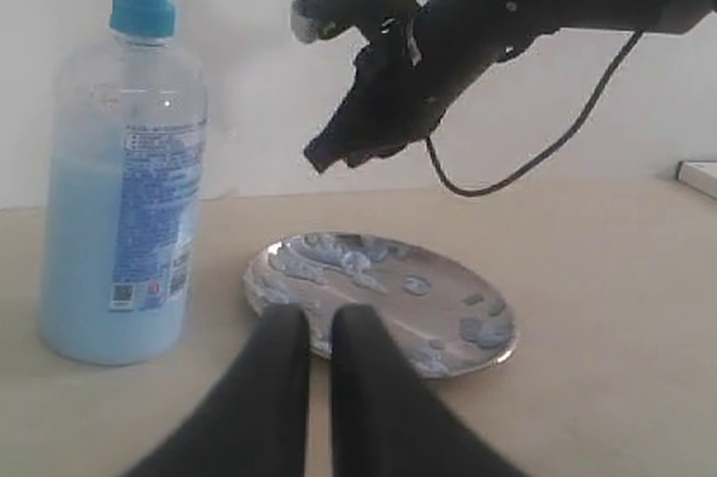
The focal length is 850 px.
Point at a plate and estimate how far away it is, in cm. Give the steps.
Position in the image: (456, 296)
Edge pixels: (243, 274), (518, 330)
Span in the image = √((518 - 243)² + (330 - 274)²) = 281 px
True span ≈ 20.3 cm
Distance from the camera = focal length × true span / span in the image = 850 × 20.3 / 281 = 61.4 cm
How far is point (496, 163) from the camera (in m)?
0.961
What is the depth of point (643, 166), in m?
1.093
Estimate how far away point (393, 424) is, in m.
0.082
